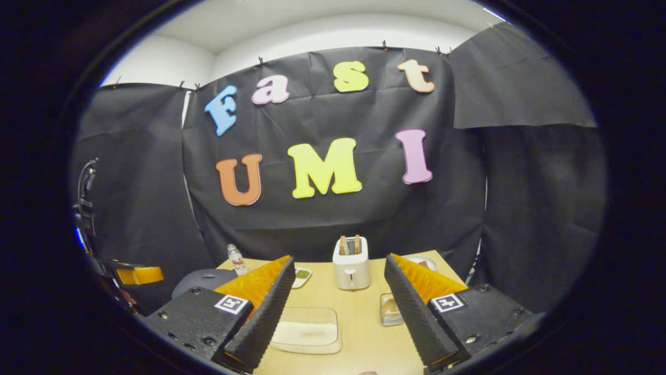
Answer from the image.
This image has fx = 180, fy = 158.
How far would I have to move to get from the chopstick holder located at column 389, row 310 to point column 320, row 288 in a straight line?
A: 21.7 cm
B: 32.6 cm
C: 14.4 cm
B
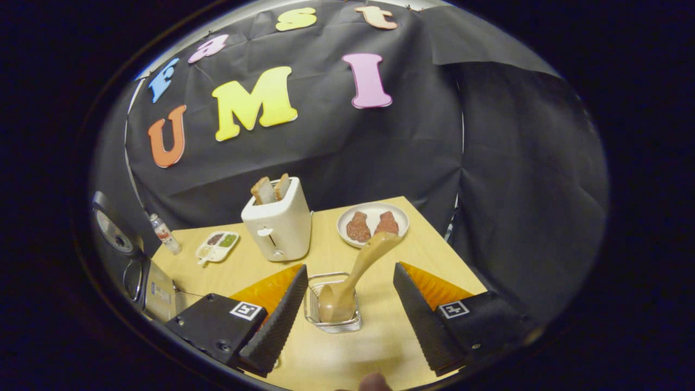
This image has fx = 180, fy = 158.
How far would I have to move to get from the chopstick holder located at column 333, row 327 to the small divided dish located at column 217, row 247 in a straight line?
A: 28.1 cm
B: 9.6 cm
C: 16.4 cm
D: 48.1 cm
D
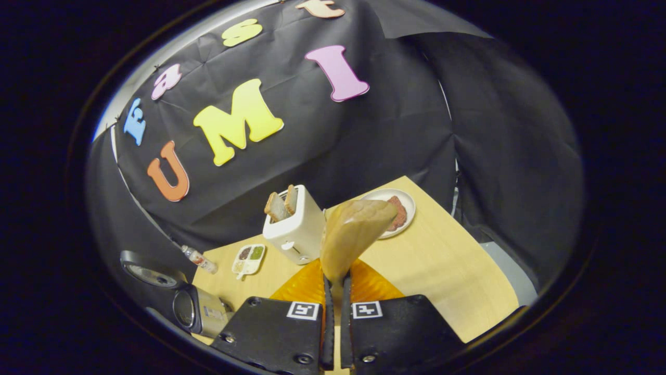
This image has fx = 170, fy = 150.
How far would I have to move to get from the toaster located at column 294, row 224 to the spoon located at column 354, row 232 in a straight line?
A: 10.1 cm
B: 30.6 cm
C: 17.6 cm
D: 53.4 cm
B
